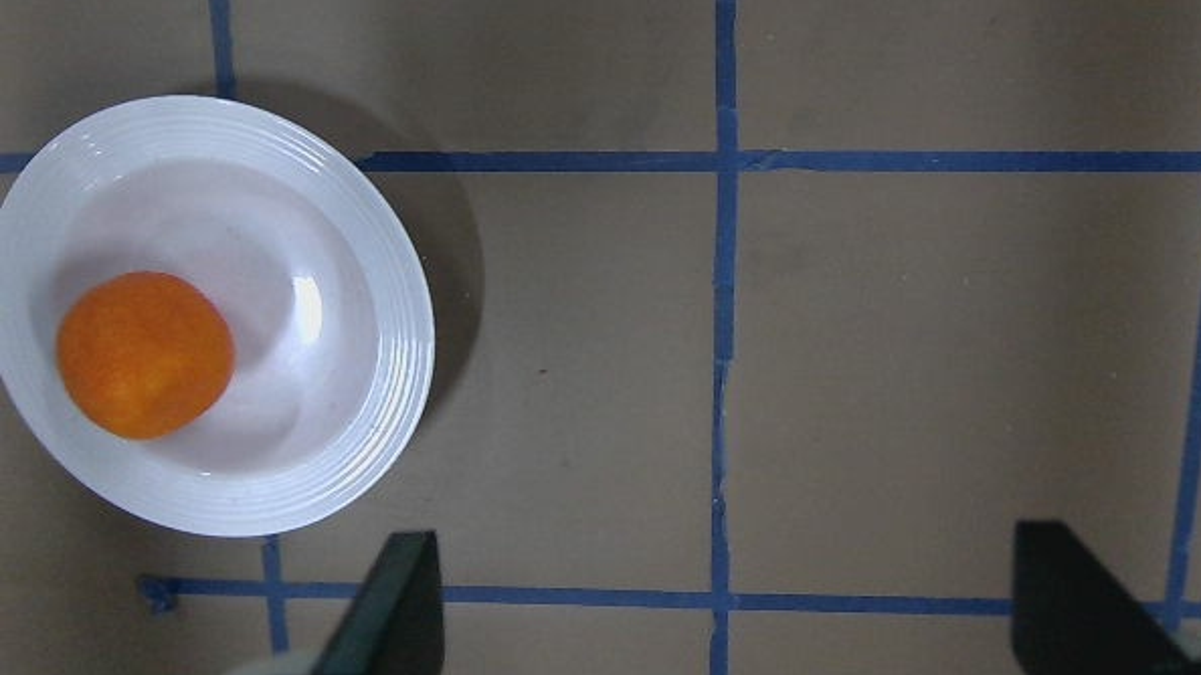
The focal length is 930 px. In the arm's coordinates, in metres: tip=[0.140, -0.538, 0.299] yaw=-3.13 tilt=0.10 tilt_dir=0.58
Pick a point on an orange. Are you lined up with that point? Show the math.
Orange: pixel (146, 344)
Where the gripper would land: (727, 236)
Gap right in the picture ≈ -0.267 m
Gap up in the picture ≈ -0.039 m
Picture right, in the arm's axes = (cos(yaw), sin(yaw)) = (cos(-3.13), sin(-3.13)) = (-1.000, -0.012)
Picture up, in the arm's axes = (-sin(yaw), cos(yaw)) = (0.012, -1.000)
Move = gap right × picture right + gap up × picture up = -0.267 × (-1.000, -0.012) + (-0.039) × (0.012, -1.000) = (0.267, 0.042) m
Target = tip + move = (0.140, -0.538) + (0.267, 0.042) = (0.407, -0.496) m
Length of the move = √(0.267² + 0.042²) = 0.270 m
Lined up (within 0.02 m)? 0.270 ≥ 0.02, so no
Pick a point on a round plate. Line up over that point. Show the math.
Round plate: pixel (213, 193)
Where the gripper would land: (727, 236)
Gap right in the picture ≈ -0.251 m
Gap up in the picture ≈ 0.026 m
Picture right, in the arm's axes = (cos(yaw), sin(yaw)) = (cos(-3.13), sin(-3.13)) = (-1.000, -0.012)
Picture up, in the arm's axes = (-sin(yaw), cos(yaw)) = (0.012, -1.000)
Move = gap right × picture right + gap up × picture up = -0.251 × (-1.000, -0.012) + 0.026 × (0.012, -1.000) = (0.251, -0.023) m
Target = tip + move = (0.140, -0.538) + (0.251, -0.023) = (0.391, -0.561) m
Length of the move = √(0.251² + (-0.023)²) = 0.252 m
Lined up to begin with (within 0.02 m)? 0.252 ≥ 0.02, so no
